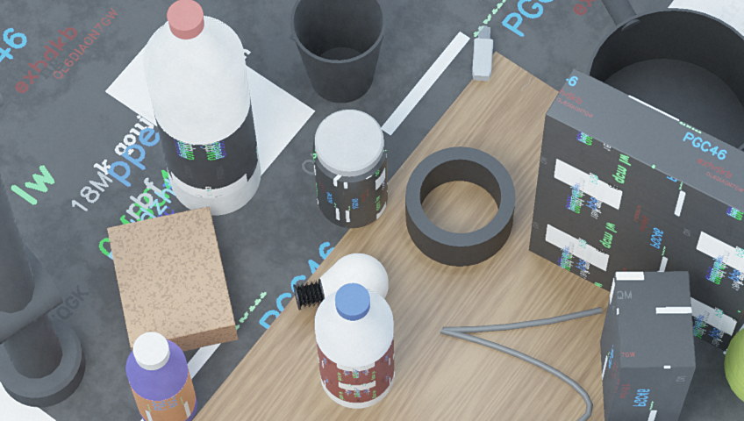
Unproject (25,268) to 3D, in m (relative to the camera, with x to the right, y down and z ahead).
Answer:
(-0.282, 0.047, 1.782)

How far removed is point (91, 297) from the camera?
206.2 cm

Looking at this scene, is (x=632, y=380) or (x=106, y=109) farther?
(x=106, y=109)

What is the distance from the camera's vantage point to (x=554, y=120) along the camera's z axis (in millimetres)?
1812

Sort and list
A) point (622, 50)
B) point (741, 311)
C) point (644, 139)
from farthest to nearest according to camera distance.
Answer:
point (622, 50)
point (741, 311)
point (644, 139)

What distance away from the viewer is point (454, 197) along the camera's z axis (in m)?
2.095

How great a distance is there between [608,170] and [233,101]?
33.3 centimetres

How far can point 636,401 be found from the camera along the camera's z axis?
1.922m

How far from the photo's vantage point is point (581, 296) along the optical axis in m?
2.051

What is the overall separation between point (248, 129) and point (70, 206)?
8.68 inches

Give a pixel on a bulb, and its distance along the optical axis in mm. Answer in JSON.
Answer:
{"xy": [341, 274], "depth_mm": 2008}

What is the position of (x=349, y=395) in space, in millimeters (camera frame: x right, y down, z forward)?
(-20, 167, 1978)

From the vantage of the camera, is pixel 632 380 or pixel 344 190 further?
pixel 344 190

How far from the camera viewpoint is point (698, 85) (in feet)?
7.009

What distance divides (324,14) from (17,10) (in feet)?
1.046

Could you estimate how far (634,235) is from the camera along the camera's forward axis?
191.8cm

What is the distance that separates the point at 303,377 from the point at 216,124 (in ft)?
0.851

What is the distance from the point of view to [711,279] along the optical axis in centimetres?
191.0

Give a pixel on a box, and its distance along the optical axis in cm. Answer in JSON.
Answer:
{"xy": [173, 280], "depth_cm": 202.5}
